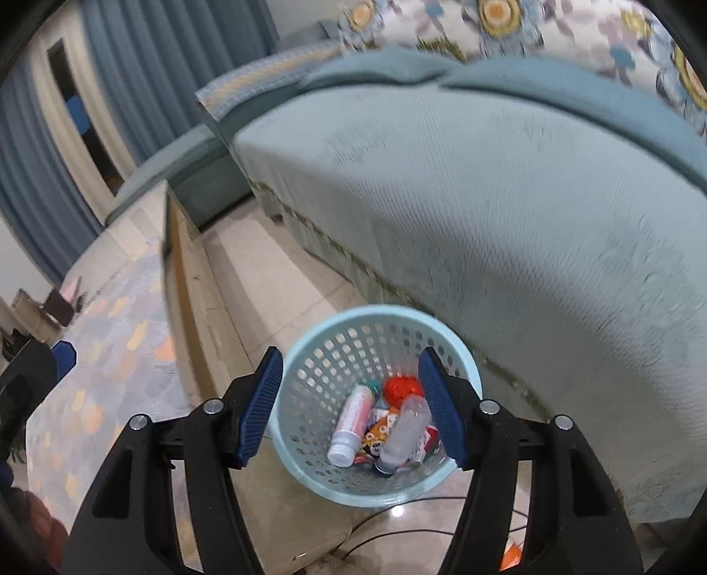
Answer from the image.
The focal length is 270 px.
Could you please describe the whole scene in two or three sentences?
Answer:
A round, light blue basket with holes in its sides holds a few items, including bottles and something red, and sits between a sofa with a pale blue-green cover and a table with a patterned top. Grey-blue curtains hang in the background, and a floral cushion rests on the sofa. Black gripper fingers with blue pads reach in from the bottom of the view.
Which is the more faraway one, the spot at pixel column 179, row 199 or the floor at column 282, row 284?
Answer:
the spot at pixel column 179, row 199
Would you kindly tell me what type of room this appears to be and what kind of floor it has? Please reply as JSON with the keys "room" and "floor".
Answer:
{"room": "living room", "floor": "light-coloured tiles"}
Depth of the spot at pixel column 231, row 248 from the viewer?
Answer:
108.2 cm
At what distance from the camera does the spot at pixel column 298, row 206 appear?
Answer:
65.4 cm
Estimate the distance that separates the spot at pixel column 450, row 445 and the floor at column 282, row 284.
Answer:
82.4 cm
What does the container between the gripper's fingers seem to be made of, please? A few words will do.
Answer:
Light blue plastic
